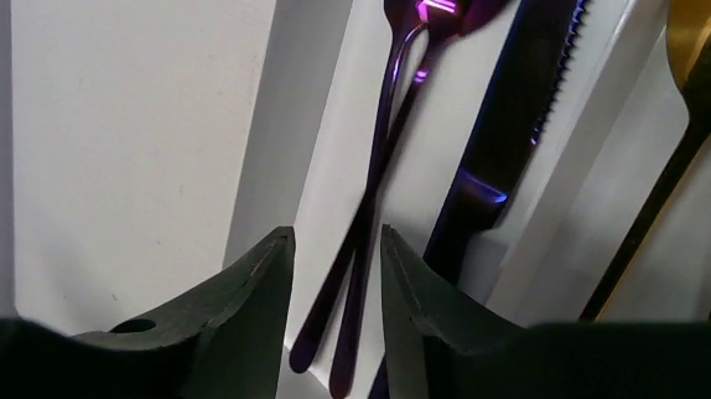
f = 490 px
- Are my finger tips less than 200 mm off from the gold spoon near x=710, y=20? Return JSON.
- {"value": true}
